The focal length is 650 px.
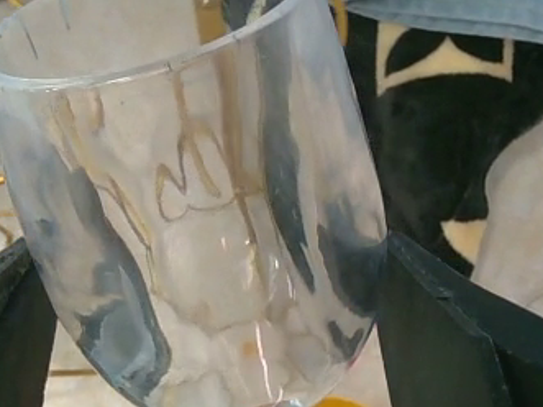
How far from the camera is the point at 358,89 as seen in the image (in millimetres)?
523

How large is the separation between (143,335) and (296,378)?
2.8 centimetres

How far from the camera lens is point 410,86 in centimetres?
47.8

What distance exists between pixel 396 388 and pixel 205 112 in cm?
8.0

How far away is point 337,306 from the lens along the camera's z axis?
113 millimetres

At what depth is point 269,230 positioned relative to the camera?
0.100m

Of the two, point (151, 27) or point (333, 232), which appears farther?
point (151, 27)

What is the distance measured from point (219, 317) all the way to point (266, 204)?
0.068ft

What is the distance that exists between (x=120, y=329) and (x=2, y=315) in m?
0.020

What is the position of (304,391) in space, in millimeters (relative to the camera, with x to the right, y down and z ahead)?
(6, 33, 117)

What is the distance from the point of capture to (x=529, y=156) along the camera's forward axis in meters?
0.579

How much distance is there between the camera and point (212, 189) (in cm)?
9.3

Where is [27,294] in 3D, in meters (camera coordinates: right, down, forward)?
(-0.045, 0.017, 0.118)

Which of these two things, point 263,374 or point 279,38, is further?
point 263,374

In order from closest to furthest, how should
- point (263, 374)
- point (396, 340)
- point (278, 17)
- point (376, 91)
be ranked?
point (278, 17) → point (263, 374) → point (396, 340) → point (376, 91)

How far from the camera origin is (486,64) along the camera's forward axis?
1.525 ft

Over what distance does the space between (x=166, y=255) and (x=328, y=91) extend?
0.116 ft

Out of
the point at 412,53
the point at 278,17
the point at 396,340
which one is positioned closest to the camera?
the point at 278,17

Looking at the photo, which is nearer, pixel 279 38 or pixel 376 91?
pixel 279 38

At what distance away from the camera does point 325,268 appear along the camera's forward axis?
10.9 cm

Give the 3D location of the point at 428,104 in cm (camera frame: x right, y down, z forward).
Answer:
(11.6, -7.4, 47.6)

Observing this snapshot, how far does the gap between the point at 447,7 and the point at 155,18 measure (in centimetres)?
36.1

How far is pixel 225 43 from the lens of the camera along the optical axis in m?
0.084
